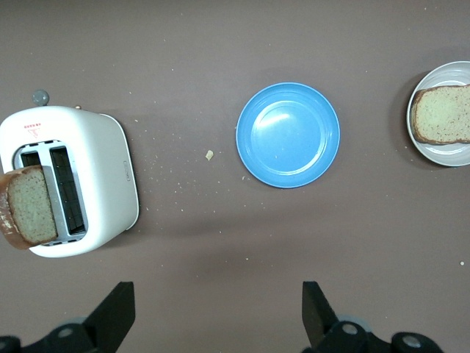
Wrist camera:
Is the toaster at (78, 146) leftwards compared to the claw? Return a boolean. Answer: true
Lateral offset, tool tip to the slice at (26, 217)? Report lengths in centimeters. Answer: The lateral offset of the slice at (26, 217) from the gripper fingertips is 26.1 centimeters left.
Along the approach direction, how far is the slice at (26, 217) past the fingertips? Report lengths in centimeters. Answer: Projected onto the approach axis, the distance from the fingertips to the slice at (26, 217) comes to 19.9 centimeters.
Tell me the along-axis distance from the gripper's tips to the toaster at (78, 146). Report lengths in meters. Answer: The gripper's remaining advance to be level with the toaster at (78, 146) is 0.247 meters.
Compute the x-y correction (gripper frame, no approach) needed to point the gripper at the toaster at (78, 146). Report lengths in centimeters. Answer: To line the gripper up with the toaster at (78, 146) in its own frame, it should move 21.6 centimeters left and 8.8 centimeters up.
